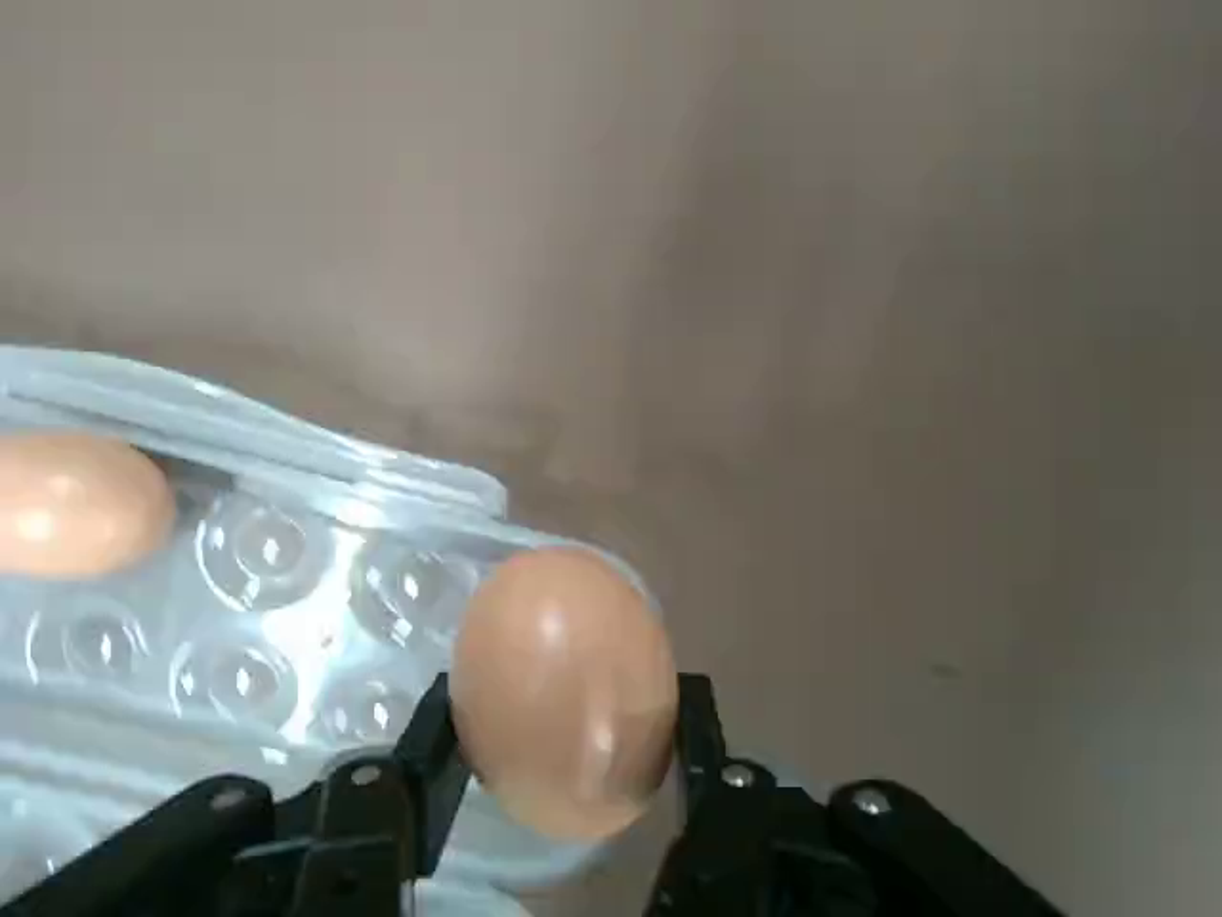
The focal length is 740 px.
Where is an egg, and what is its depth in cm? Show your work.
Position in the image: (562, 673)
Edge pixels: (564, 549), (564, 839)
Size in pixels = 839 − 549 = 290 px
Physical size ≈ 5.1 cm
Distance = focal length × physical size ÷ size in pixels = 740 × 5.1 ÷ 290 = 13.0 cm
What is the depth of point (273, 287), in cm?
23.3
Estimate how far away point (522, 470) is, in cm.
24.1
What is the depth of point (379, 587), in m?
0.240
